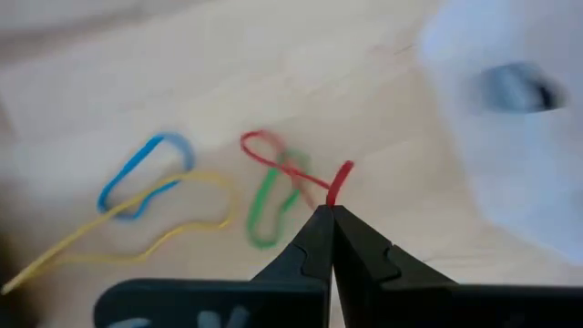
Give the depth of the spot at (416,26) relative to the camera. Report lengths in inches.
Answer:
The depth is 8.8 inches.
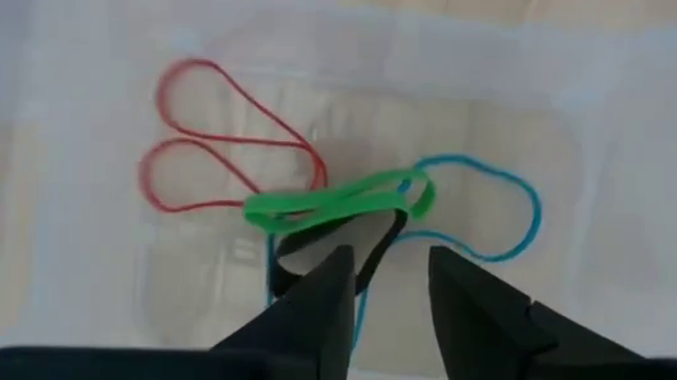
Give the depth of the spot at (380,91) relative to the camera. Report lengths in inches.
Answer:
The depth is 6.4 inches.
